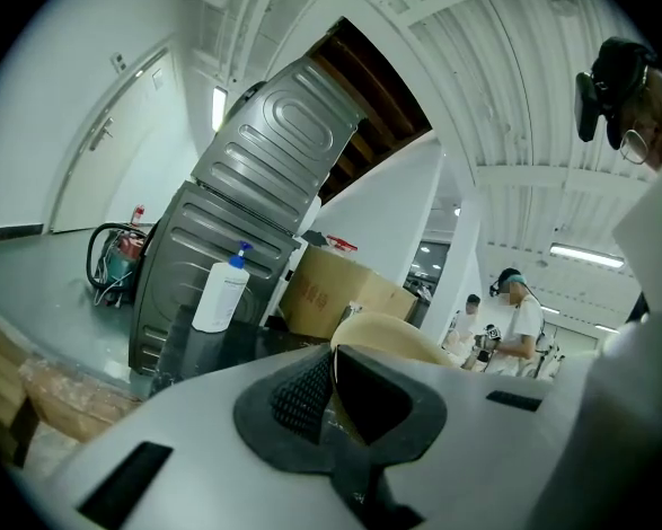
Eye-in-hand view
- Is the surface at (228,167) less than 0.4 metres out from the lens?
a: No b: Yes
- a
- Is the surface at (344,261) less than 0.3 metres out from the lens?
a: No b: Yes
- a
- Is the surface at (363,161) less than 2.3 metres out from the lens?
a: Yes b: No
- a
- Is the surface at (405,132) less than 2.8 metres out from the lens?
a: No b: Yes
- b
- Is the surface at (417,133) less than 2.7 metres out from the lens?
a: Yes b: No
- a
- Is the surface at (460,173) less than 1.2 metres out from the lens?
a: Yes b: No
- b
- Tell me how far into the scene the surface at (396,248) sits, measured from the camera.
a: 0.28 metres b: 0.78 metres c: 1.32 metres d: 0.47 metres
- c
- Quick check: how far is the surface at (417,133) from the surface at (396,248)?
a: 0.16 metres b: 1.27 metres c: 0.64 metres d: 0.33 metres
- b
